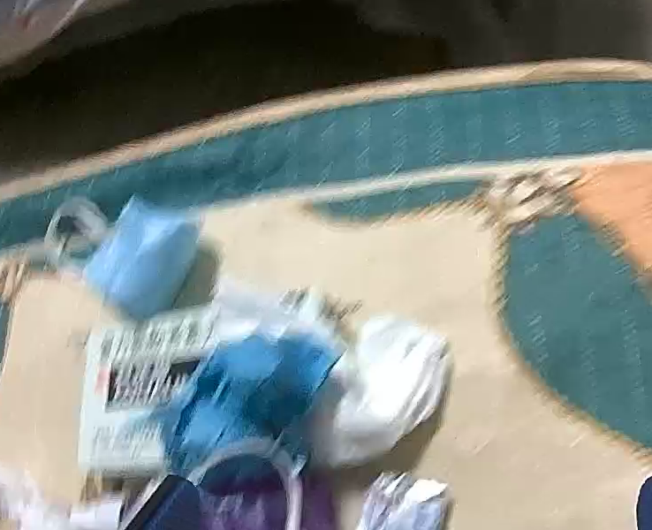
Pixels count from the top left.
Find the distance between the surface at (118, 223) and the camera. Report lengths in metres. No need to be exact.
0.30 m
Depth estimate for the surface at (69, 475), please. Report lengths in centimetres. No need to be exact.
25 cm
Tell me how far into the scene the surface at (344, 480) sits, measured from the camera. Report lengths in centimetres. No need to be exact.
20 cm
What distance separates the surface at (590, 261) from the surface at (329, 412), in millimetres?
126 mm
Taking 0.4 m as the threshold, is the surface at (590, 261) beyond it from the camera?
no
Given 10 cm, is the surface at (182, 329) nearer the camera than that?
no
